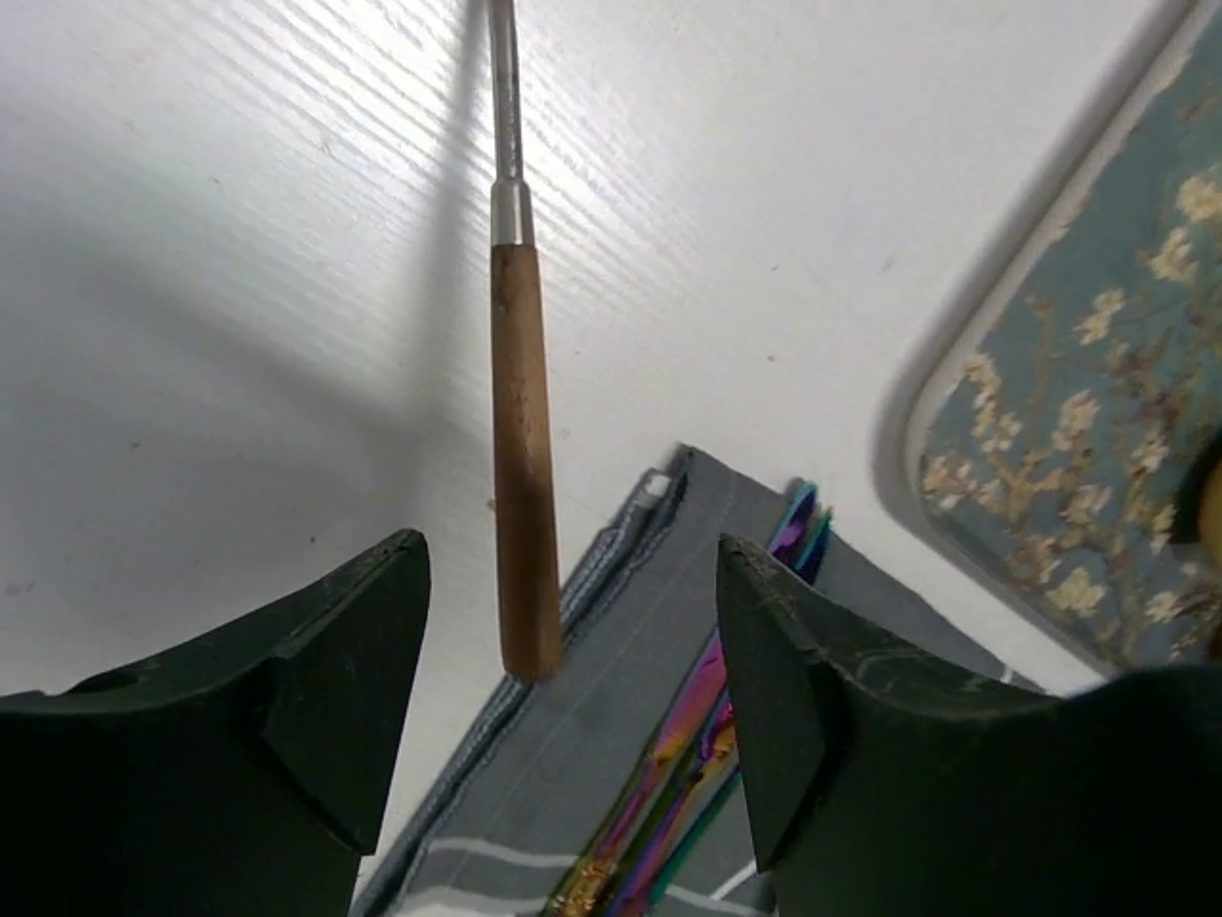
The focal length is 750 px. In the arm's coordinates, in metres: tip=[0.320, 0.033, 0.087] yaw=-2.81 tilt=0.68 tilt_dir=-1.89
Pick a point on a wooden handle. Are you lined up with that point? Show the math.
Wooden handle: pixel (527, 577)
Going straight down, the gripper lands at: (531, 510)
Error right in the image ≈ -0.004 m
Error up in the image ≈ -0.014 m
Image right, in the arm's axes = (cos(yaw), sin(yaw)) = (cos(-2.81), sin(-2.81)) = (-0.946, -0.326)
Image up, in the arm's axes = (-sin(yaw), cos(yaw)) = (0.326, -0.946)
Move = error right * image right + error up * image up = -0.004 * (-0.946, -0.326) + (-0.014) * (0.326, -0.946) = (-0.001, 0.015) m
New position = tip + move = (0.320, 0.033) + (-0.001, 0.015) = (0.319, 0.048) m
Distance to move = sqrt((-0.001)^2 + 0.015^2) = 0.015 m
Lined up (within 0.02 m)? 0.015 < 0.02, so yes
